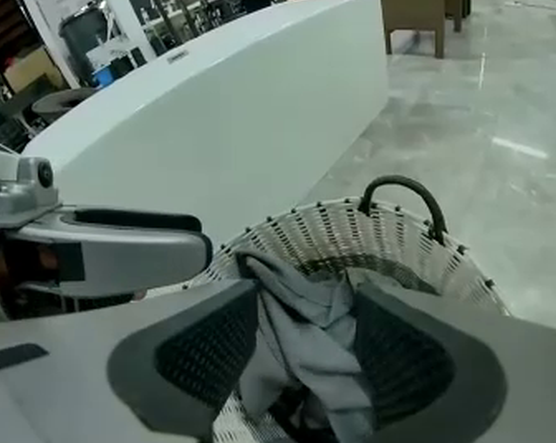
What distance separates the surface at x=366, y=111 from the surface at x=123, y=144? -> 0.944 metres
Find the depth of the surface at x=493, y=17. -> 1.461 metres
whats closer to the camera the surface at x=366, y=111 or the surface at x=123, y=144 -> The surface at x=123, y=144
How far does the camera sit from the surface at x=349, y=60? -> 0.759 metres
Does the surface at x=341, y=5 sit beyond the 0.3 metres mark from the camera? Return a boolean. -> True
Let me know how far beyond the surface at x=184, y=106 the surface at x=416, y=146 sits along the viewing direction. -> 0.398 metres
